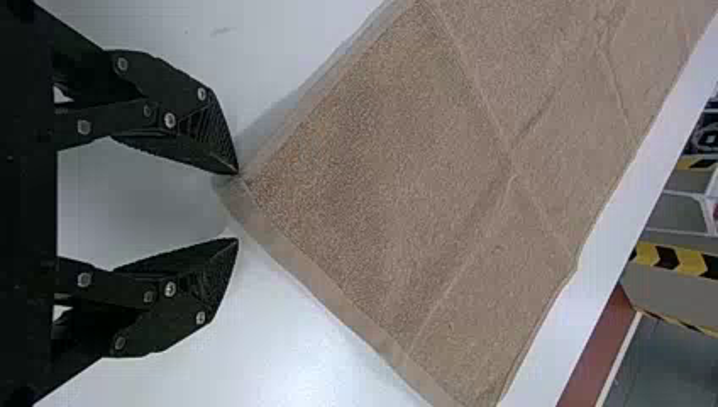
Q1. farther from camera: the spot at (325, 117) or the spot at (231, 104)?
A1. The spot at (325, 117) is the more distant one.

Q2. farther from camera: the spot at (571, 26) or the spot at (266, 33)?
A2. The spot at (571, 26) is the more distant one.

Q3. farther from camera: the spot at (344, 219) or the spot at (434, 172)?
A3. The spot at (434, 172) is the more distant one.

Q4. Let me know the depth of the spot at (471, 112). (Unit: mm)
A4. Estimated at 296mm.

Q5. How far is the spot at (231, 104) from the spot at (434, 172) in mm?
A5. Roughly 153mm in a straight line.

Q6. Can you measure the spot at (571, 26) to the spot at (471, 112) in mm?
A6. That's roughly 164mm.

